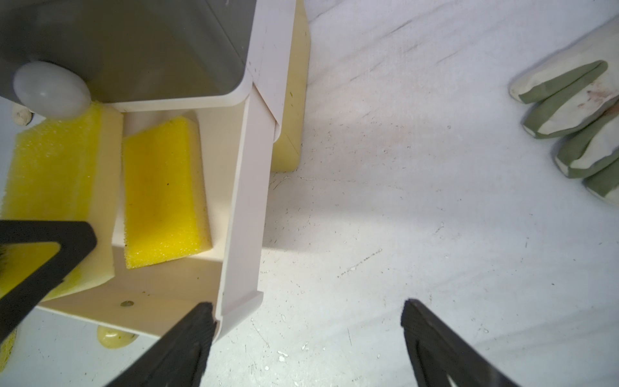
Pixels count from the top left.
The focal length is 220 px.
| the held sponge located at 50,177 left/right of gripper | left |
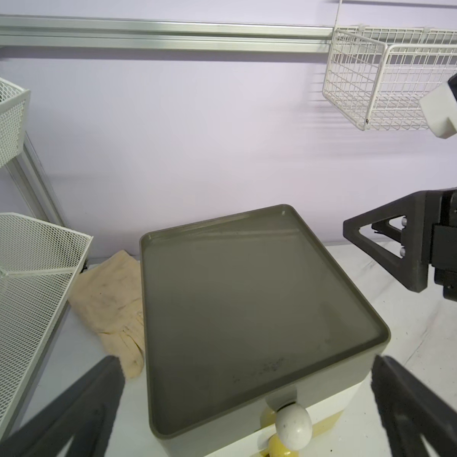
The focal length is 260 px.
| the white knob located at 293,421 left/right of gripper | right |
